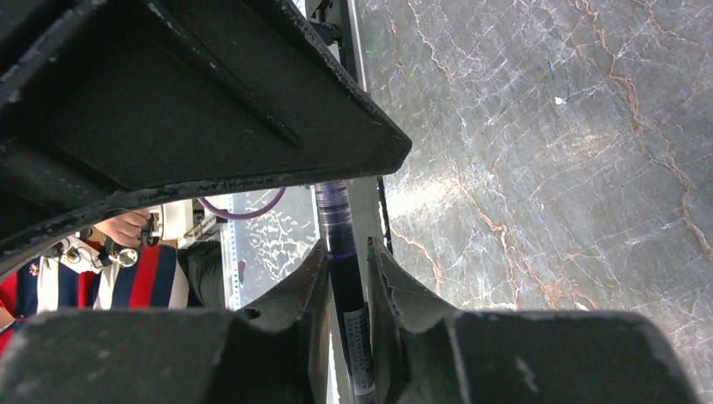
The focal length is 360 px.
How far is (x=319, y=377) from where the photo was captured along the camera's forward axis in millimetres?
88

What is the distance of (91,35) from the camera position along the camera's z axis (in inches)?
2.57

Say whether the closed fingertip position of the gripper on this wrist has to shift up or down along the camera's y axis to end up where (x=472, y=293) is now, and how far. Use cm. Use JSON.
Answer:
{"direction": "down", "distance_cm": 4.4}

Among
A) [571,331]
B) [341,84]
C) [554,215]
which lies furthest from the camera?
[554,215]

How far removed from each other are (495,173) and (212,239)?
85.7cm

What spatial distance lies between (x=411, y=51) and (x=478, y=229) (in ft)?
0.502

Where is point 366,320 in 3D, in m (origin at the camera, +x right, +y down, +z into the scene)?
(0.004, 0.038, 0.117)

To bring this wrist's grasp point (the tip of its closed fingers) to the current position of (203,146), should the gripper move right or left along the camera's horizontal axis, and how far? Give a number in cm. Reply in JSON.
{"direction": "left", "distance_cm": 3.4}

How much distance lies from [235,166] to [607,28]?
0.630 ft

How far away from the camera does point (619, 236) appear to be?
0.174m

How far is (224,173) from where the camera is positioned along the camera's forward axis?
0.289 feet

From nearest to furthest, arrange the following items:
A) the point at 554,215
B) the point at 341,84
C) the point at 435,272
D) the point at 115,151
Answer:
the point at 115,151 < the point at 341,84 < the point at 554,215 < the point at 435,272

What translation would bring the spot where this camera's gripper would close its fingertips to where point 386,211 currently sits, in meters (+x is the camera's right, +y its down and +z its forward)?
(0.030, -0.009, 0.175)

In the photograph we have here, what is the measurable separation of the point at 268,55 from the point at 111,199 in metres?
0.049

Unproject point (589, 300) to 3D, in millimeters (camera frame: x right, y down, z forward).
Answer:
(121, 50, 185)

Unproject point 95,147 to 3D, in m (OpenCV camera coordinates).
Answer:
(-0.053, -0.011, 0.073)

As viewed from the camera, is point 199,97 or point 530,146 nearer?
point 199,97

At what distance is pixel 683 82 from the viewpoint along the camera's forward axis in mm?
153

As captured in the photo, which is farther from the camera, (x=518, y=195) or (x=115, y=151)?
(x=518, y=195)

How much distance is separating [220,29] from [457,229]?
0.686ft

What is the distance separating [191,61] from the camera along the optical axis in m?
0.080

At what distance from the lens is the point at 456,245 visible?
0.258m

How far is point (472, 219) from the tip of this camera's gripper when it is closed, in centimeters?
12.6

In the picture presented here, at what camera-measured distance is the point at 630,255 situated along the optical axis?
0.558 ft

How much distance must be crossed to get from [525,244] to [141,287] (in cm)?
99.3

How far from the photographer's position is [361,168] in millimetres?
107

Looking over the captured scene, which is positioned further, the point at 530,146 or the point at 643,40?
the point at 530,146
